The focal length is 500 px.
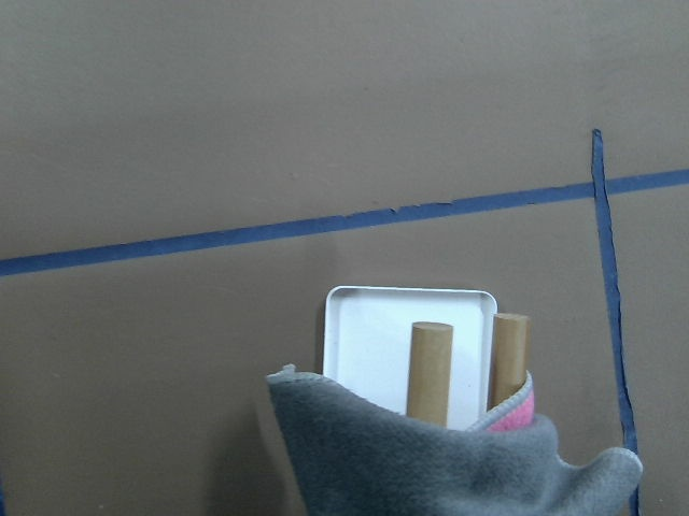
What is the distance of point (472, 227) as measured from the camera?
0.319m

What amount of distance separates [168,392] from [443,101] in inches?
9.88

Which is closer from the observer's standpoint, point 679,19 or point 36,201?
point 36,201

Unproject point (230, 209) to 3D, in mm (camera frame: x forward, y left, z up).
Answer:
(311, 71, 32)

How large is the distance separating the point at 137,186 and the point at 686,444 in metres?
0.392

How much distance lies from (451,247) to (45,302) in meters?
0.253

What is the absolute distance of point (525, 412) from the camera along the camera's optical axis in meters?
0.201

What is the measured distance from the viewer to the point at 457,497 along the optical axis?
161 mm

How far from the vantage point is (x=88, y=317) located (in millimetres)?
307

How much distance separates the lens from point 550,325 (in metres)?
0.323

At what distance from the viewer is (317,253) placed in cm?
31.4

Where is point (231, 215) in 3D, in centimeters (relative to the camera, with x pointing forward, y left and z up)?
(31.1, 7.0, 2.8)

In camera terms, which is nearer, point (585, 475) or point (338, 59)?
point (585, 475)

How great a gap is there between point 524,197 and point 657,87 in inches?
4.48

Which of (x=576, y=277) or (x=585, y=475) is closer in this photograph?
(x=585, y=475)

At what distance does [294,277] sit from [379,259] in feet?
0.180

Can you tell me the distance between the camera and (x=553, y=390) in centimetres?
32.4

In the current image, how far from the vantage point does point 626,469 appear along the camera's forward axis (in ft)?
0.578

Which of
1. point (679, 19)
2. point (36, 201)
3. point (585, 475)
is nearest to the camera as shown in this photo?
point (585, 475)

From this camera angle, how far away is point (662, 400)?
329mm

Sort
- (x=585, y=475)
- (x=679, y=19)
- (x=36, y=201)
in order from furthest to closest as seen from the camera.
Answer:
(x=679, y=19) → (x=36, y=201) → (x=585, y=475)

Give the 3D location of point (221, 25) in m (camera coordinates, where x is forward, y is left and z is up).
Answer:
(0.308, 0.076, 0.146)

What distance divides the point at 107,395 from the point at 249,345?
3.62 inches
